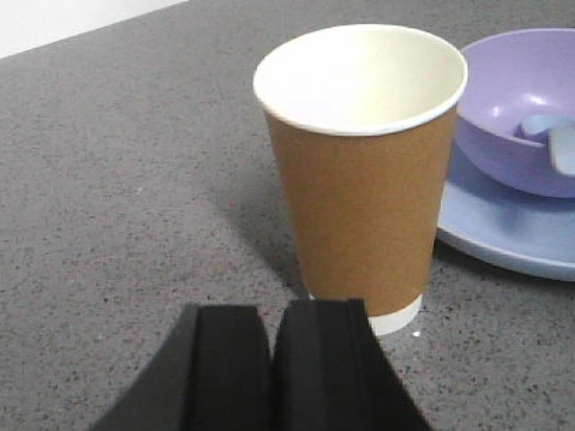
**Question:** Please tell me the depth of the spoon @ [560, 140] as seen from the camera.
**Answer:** Somewhere near 35.7 centimetres.

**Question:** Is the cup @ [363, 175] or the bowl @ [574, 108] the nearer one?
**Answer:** The cup, it seems.

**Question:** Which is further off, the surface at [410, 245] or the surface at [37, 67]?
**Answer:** The surface at [37, 67] is the farther one.

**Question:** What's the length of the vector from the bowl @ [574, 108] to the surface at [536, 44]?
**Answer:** Just about 4.8 centimetres.

